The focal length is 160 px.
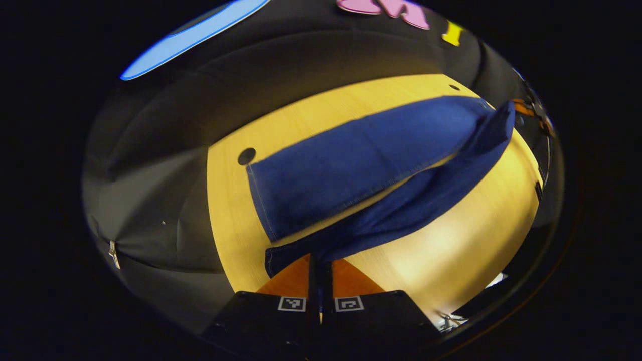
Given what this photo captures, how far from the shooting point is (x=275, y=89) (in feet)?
1.056

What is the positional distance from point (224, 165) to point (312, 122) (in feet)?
0.834

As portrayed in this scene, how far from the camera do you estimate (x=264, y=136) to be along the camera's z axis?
377 mm

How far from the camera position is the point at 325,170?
0.299m

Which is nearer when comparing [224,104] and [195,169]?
[224,104]

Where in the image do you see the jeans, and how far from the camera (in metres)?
(361, 165), 0.294 metres

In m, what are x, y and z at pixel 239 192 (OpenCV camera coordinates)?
(-0.182, 0.021, 0.317)

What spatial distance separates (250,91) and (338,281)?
0.406 metres

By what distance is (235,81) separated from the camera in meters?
0.227

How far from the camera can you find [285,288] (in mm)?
77

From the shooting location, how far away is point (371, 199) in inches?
10.45

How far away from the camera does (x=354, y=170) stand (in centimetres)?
29.2

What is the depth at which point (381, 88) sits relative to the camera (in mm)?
406

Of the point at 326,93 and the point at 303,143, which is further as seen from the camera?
the point at 326,93

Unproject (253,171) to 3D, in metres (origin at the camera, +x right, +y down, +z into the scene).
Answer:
(-0.153, -0.030, 0.327)

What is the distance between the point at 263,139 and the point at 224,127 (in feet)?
0.425

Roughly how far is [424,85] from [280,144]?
1.876ft

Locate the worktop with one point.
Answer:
[452, 250]

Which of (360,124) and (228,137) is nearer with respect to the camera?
(360,124)
